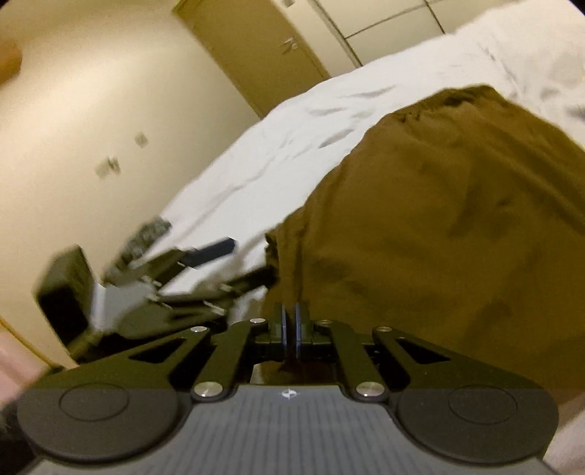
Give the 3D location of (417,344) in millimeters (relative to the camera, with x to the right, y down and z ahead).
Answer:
(39, 29, 77)

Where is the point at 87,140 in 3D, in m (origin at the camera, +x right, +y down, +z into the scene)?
(-1.486, -0.809, 1.433)

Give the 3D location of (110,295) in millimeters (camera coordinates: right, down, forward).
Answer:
(-156, 37, 193)

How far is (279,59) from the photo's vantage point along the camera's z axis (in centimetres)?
213.6

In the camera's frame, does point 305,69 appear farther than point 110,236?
Yes

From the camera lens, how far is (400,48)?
167.0 centimetres

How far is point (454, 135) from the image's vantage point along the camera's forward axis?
19.0 cm

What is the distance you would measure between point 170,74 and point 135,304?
262.8 centimetres

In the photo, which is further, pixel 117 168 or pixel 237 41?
pixel 237 41

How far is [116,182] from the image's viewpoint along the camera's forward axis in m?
1.615

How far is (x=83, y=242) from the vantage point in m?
1.410

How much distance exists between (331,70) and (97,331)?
103.37 inches

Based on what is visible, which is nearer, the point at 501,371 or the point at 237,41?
the point at 501,371

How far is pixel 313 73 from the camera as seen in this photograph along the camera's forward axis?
2148mm

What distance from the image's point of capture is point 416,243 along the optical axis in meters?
0.162

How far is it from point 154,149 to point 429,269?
222.1 centimetres

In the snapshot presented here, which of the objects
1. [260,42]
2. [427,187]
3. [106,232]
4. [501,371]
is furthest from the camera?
[260,42]

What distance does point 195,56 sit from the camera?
2121 millimetres

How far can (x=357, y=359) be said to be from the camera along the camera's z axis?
0.070 m

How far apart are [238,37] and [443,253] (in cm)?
290.5

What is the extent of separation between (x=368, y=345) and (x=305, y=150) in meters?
0.537

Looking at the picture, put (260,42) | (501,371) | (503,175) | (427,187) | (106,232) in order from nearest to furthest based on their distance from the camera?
1. (501,371)
2. (503,175)
3. (427,187)
4. (106,232)
5. (260,42)

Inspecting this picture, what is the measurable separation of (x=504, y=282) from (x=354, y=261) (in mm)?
97
